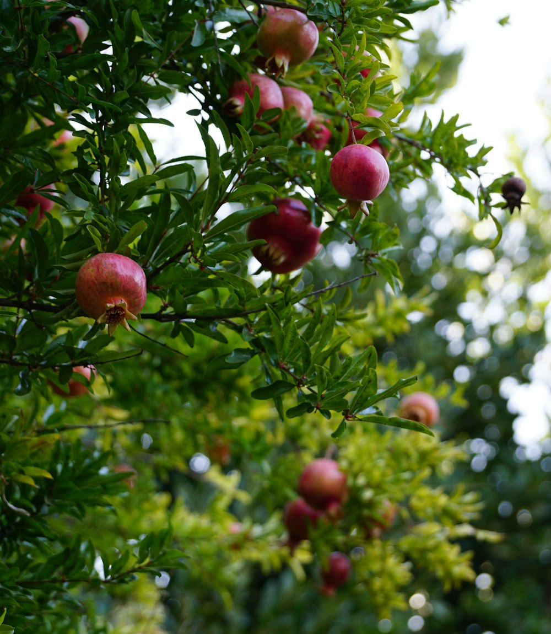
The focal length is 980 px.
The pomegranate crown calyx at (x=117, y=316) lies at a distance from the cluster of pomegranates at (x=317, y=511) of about 1.09 meters.
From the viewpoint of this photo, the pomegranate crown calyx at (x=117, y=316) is 1.03 meters away.
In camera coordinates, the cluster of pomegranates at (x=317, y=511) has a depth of 2.02 meters.
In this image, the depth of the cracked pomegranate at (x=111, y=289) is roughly 1.01 meters.
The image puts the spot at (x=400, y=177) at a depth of 1.36 meters.
